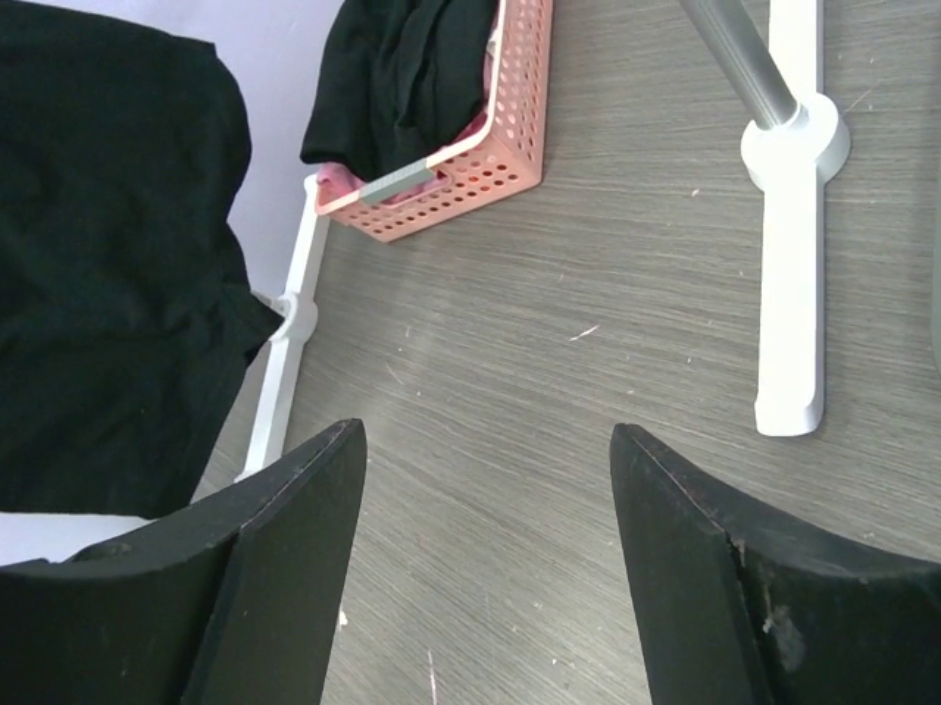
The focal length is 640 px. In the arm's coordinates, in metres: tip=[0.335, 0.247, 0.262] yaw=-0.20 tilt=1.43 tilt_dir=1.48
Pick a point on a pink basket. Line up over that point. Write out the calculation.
Pink basket: pixel (488, 165)
Where the gripper would land: (779, 587)
Gap right in the picture ≈ -0.137 m
Gap up in the picture ≈ 0.331 m
Picture right, in the arm's axes = (cos(yaw), sin(yaw)) = (cos(-0.20), sin(-0.20)) = (0.980, -0.199)
Picture up, in the arm's axes = (-sin(yaw), cos(yaw)) = (0.199, 0.980)
Move = gap right × picture right + gap up × picture up = -0.137 × (0.980, -0.199) + 0.331 × (0.199, 0.980) = (-0.068, 0.352) m
Goal = tip + move = (0.335, 0.247) + (-0.068, 0.352) = (0.267, 0.599) m
Length of the move = √((-0.068)² + 0.352²) = 0.359 m
Lined up before the move (within 0.02 m)? 0.359 ≥ 0.02, so no
